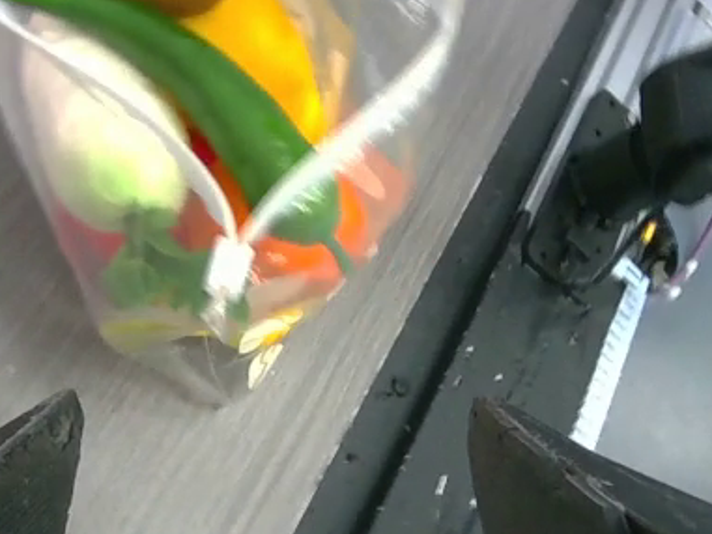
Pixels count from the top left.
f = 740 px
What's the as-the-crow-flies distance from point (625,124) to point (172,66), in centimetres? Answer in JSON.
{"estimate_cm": 47.6}

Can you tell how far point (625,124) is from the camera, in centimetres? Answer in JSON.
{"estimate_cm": 63.5}

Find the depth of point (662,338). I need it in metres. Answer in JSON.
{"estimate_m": 0.595}

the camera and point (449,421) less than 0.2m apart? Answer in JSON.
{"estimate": false}

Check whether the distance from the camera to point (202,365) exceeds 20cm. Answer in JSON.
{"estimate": true}

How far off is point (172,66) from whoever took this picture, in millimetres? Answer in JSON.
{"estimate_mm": 258}

